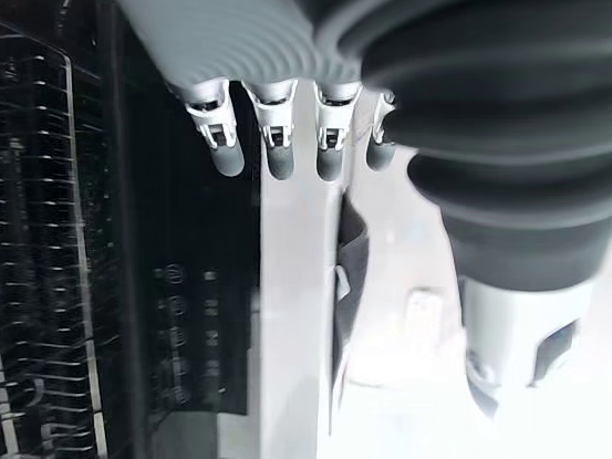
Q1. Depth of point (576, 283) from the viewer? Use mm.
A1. Roughly 63 millimetres from the viewpoint.

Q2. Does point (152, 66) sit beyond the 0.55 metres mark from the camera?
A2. no

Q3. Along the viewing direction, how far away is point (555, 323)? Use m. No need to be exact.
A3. The depth is 0.09 metres.

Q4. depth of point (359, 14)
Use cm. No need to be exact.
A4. Depth: 5 centimetres.

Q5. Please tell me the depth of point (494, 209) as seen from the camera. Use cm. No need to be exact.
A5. It's about 5 centimetres away.

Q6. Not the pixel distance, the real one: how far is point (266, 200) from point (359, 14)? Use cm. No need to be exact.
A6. Straight line: 13 centimetres.

